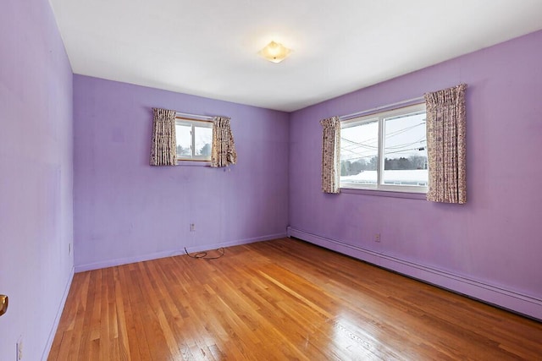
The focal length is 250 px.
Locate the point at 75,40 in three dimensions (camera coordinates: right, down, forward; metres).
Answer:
(-1.86, -1.34, 2.40)

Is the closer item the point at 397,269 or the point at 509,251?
the point at 509,251

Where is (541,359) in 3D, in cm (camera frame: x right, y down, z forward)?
(184, 122, 172)

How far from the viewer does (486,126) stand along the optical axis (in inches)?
98.3

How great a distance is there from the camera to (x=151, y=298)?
2564 millimetres

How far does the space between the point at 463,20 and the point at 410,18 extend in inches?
17.4

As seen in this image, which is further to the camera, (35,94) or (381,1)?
(381,1)

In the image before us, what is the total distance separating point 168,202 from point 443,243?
3665 mm

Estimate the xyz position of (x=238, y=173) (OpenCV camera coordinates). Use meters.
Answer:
(-0.58, -0.12, 4.52)

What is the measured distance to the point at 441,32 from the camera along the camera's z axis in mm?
2213

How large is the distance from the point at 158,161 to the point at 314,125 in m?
2.66

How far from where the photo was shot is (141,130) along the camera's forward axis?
3629 millimetres

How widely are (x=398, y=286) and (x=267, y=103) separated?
11.3 ft

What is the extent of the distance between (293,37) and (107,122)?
268 centimetres

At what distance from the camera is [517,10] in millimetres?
1918

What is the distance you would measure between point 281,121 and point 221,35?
112 inches

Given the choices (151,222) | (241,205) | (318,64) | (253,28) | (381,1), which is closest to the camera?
(381,1)

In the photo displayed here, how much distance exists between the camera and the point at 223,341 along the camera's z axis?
1.89 m

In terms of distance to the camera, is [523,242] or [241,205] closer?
[523,242]

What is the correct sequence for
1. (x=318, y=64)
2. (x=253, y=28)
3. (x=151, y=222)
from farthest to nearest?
(x=151, y=222), (x=318, y=64), (x=253, y=28)

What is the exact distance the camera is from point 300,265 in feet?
11.5

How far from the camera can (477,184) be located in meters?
2.56

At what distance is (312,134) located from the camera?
4.59 meters
